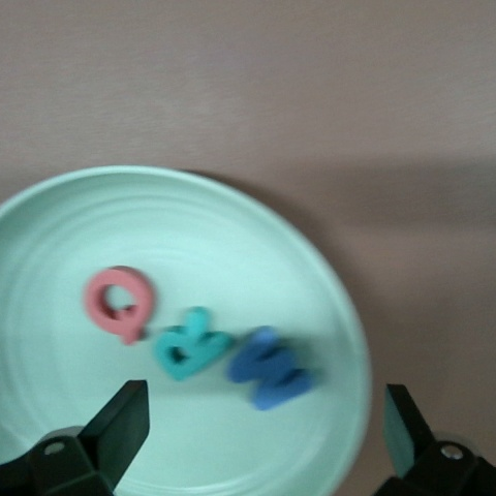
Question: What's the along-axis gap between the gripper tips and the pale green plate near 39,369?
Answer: 4.4 cm

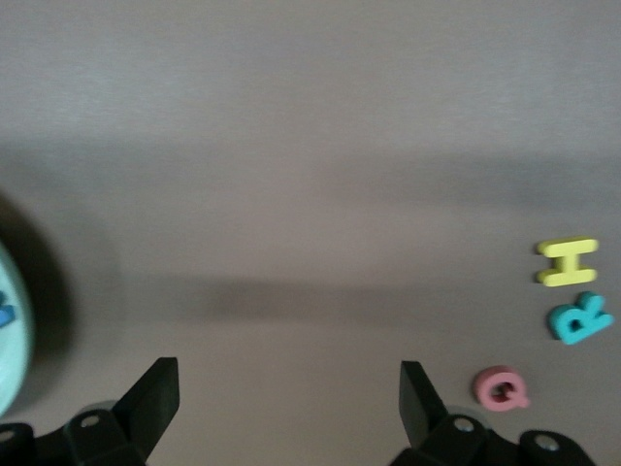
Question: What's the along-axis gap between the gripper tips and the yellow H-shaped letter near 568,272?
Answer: 8.1 cm

